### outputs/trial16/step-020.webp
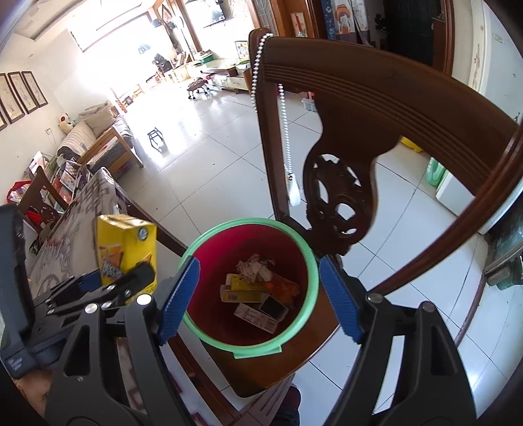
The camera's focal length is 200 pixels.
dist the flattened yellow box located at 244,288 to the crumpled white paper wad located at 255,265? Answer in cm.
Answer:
6.4
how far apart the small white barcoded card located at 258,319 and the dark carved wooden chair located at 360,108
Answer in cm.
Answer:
46.0
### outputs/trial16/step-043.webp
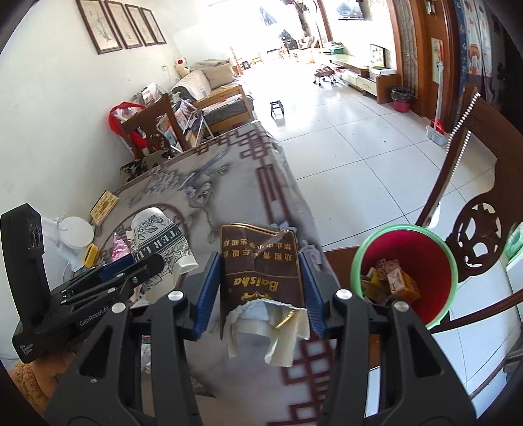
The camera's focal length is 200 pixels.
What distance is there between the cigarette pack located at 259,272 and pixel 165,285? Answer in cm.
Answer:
11.2
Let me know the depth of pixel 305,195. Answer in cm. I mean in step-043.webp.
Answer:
137.4
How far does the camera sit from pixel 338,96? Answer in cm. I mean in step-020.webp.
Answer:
21.5
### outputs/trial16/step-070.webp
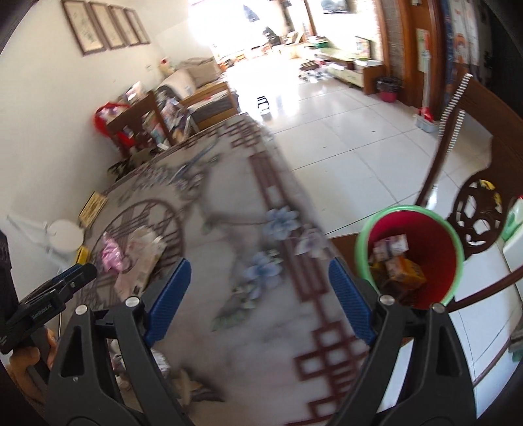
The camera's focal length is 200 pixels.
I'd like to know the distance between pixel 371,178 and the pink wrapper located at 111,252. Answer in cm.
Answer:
143.2
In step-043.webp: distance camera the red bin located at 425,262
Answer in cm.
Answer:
35.0
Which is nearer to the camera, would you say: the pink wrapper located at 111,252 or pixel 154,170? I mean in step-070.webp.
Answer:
pink wrapper located at 111,252
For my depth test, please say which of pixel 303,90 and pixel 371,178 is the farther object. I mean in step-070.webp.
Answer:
pixel 303,90
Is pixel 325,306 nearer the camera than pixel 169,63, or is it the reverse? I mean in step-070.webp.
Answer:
pixel 325,306
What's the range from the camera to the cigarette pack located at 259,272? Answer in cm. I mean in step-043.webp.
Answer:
10.7
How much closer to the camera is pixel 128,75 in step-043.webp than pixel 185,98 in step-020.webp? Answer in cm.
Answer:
174.8
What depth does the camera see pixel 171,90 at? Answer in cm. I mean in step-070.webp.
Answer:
169.3
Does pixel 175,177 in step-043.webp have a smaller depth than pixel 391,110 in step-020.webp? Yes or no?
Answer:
No.
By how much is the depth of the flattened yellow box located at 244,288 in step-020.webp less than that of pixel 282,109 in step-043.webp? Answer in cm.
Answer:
182.0
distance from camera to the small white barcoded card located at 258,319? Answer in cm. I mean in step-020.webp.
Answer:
42.1
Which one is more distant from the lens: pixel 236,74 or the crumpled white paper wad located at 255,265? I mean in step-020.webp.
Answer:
pixel 236,74
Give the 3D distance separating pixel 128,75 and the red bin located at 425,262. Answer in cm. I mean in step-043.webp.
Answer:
217.7
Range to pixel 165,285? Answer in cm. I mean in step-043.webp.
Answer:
16.4
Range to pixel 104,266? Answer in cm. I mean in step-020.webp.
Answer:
14.2
